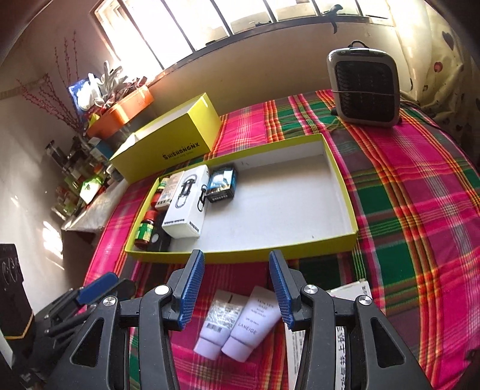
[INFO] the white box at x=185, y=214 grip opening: 1.9 inches
